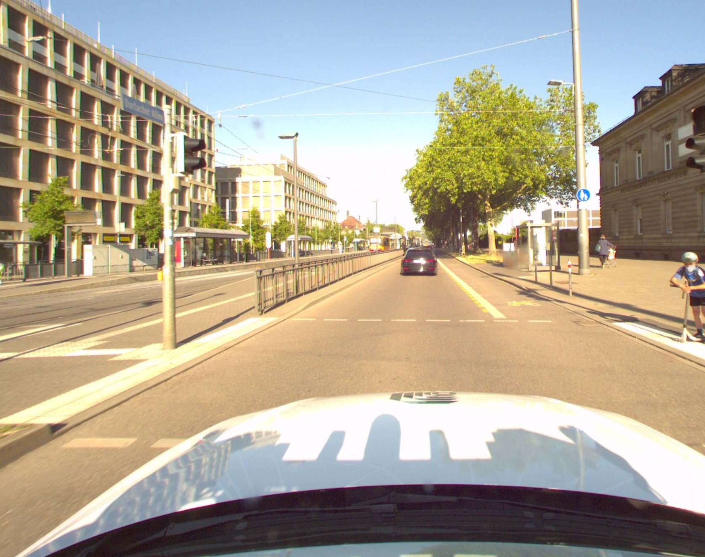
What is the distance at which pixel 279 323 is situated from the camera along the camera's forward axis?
8.30 metres

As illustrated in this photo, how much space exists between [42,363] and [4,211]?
42931 mm

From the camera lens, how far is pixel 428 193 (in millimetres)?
35653

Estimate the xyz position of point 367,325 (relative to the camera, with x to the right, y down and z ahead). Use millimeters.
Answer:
(359, 847, 7756)

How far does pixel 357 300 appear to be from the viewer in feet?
37.1

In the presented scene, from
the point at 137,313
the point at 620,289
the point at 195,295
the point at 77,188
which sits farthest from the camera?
the point at 77,188

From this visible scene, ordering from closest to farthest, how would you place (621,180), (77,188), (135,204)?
(621,180)
(77,188)
(135,204)

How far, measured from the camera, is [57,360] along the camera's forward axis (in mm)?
6354

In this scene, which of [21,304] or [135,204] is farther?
[135,204]

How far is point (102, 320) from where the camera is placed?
10.1 metres

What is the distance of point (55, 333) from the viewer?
29.0 feet

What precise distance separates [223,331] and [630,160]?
98.5ft

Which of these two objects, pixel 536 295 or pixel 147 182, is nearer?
pixel 536 295

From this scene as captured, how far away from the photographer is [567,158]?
3336 centimetres

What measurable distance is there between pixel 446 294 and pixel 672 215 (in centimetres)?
1938

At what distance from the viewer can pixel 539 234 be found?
2251cm

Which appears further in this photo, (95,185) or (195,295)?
(95,185)

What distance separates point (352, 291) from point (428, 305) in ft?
13.0

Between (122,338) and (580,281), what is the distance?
45.6 ft

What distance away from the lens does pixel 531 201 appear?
135 ft

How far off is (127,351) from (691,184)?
25827mm

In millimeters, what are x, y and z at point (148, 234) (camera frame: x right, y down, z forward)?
(-21286, -4941, 47607)

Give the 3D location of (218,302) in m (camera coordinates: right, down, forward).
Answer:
(-3.53, 0.59, 12.10)
